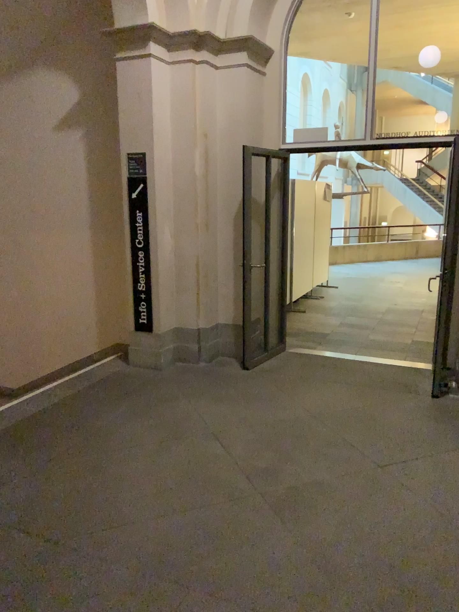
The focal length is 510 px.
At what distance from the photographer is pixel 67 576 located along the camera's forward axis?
2.30 m

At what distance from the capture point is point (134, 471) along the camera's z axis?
3164 mm

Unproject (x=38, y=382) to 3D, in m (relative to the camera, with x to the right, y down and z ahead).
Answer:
(-1.76, 0.72, 4.68)

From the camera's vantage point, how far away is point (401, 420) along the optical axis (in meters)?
3.85

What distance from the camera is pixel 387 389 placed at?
4445 millimetres

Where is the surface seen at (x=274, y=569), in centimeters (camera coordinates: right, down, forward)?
(20, 121, 233)

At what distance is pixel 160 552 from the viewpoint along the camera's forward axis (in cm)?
244

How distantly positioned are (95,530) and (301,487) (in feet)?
3.84

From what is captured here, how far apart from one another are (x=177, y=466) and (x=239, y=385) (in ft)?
4.83

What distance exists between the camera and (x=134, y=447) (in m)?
3.47

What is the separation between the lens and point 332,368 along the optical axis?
4.98 metres

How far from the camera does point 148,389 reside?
14.8ft

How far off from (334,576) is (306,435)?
1.38m

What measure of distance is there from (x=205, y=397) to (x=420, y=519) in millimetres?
2076

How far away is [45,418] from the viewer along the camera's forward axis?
3.92 m

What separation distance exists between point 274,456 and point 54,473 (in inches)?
54.6

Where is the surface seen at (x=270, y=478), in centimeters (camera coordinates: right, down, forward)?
(24, 105, 309)
